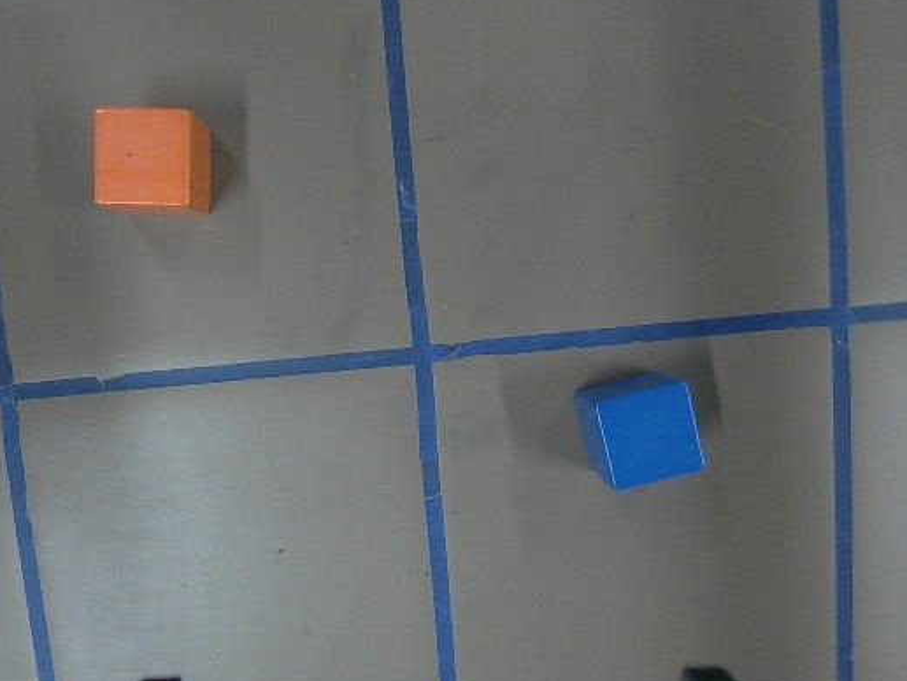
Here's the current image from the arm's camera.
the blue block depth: 42.2 centimeters
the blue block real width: 5.8 centimeters
